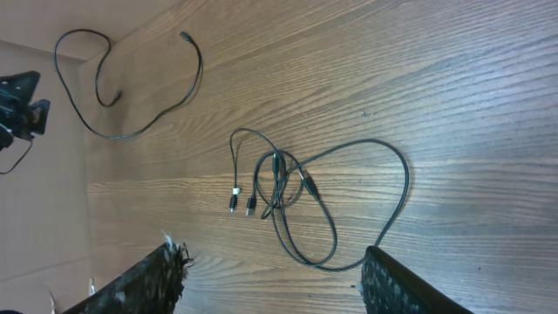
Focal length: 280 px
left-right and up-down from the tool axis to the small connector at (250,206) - 48 mm to the left, then 216 mm down
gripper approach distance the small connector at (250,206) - 343 mm
